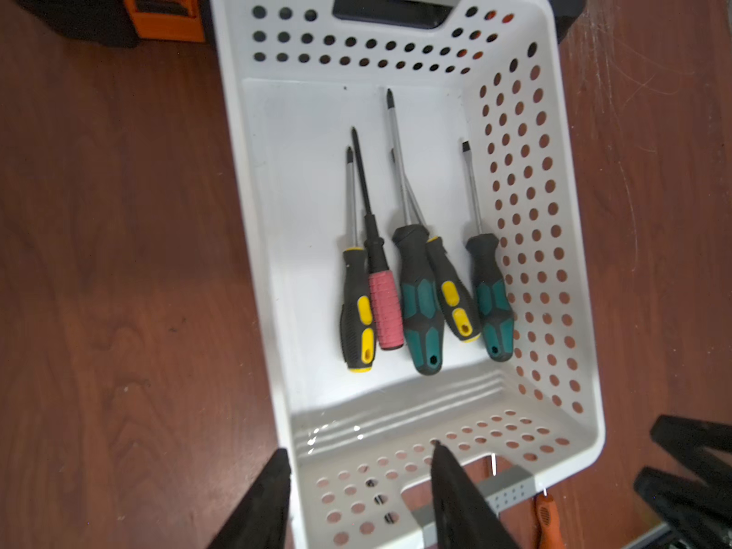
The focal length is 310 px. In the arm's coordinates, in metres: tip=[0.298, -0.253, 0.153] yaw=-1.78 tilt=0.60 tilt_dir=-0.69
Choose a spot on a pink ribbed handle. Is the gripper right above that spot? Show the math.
Pink ribbed handle: at (384, 290)
Going straight down, the gripper lands at: (302, 368)
Gap right in the image ~ 0.057 m
Gap up in the image ~ 0.053 m
Image right, in the arm's axes = (cos(yaw), sin(yaw)) = (cos(-1.78), sin(-1.78)) = (-0.208, -0.978)
Image up, in the arm's axes = (-sin(yaw), cos(yaw)) = (0.978, -0.208)
Move = gap right * image right + gap up * image up = 0.057 * (-0.208, -0.978) + 0.053 * (0.978, -0.208) = (0.040, -0.067) m
Target = tip + move = (0.298, -0.253) + (0.040, -0.067) = (0.338, -0.320) m
Length of the move = sqrt(0.040**2 + (-0.067)**2) = 0.078 m
Lined up (within 0.02 m)? 0.078 >= 0.02, so no
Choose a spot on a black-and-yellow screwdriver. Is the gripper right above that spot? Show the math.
Black-and-yellow screwdriver: at (357, 317)
Going straight down, the gripper lands at: (302, 368)
Gap right in the image ~ 0.034 m
Gap up in the image ~ 0.035 m
Image right, in the arm's axes = (cos(yaw), sin(yaw)) = (cos(-1.78), sin(-1.78)) = (-0.208, -0.978)
Image up, in the arm's axes = (-sin(yaw), cos(yaw)) = (0.978, -0.208)
Move = gap right * image right + gap up * image up = 0.034 * (-0.208, -0.978) + 0.035 * (0.978, -0.208) = (0.027, -0.041) m
Target = tip + move = (0.298, -0.253) + (0.027, -0.041) = (0.325, -0.294) m
Length of the move = sqrt(0.027**2 + (-0.041)**2) = 0.049 m
Lined up (within 0.02 m)? 0.049 >= 0.02, so no
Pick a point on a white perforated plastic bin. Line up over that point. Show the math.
White perforated plastic bin: at (472, 75)
Going straight down, the gripper lands at: (302, 368)
Gap right in the image ~ 0.133 m
Gap up in the image ~ 0.219 m
Image right, in the arm's axes = (cos(yaw), sin(yaw)) = (cos(-1.78), sin(-1.78)) = (-0.208, -0.978)
Image up, in the arm's axes = (-sin(yaw), cos(yaw)) = (0.978, -0.208)
Move = gap right * image right + gap up * image up = 0.133 * (-0.208, -0.978) + 0.219 * (0.978, -0.208) = (0.187, -0.176) m
Target = tip + move = (0.298, -0.253) + (0.187, -0.176) = (0.485, -0.429) m
Length of the move = sqrt(0.187**2 + (-0.176)**2) = 0.257 m
Already lined up (within 0.02 m)? 0.257 >= 0.02, so no
